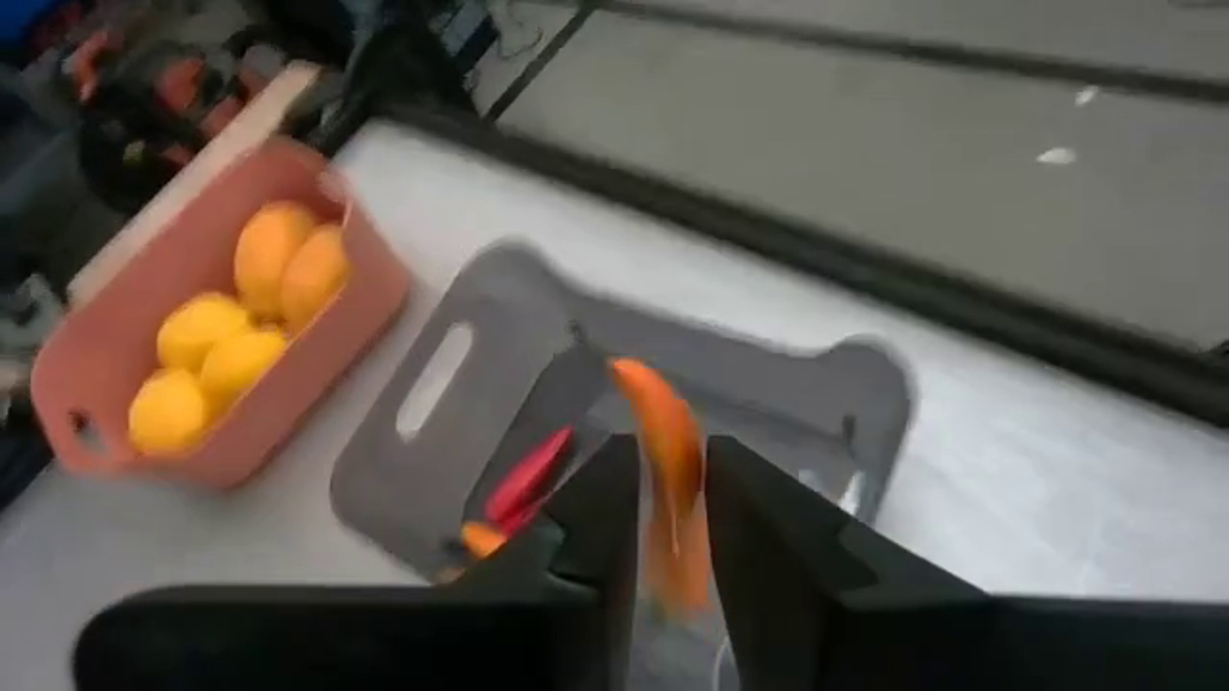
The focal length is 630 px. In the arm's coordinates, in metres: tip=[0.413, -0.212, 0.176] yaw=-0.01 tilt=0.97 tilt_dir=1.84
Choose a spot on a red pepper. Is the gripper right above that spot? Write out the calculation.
Red pepper: pixel (523, 482)
Going straight down, the gripper lands at: (809, 612)
Gap right in the image: about -0.121 m
Gap up in the image: about 0.063 m
Image right, in the arm's axes = (cos(yaw), sin(yaw)) = (cos(-0.01), sin(-0.01)) = (1.000, -0.010)
Image up, in the arm's axes = (-sin(yaw), cos(yaw)) = (0.010, 1.000)
Move = gap right * image right + gap up * image up = -0.121 * (1.000, -0.010) + 0.063 * (0.010, 1.000) = (-0.120, 0.064) m
New position = tip + move = (0.413, -0.212) + (-0.120, 0.064) = (0.293, -0.148) m
Distance to move = sqrt((-0.120)^2 + 0.064^2) = 0.136 m
Lined up (within 0.02 m)? 0.136 >= 0.02, so no
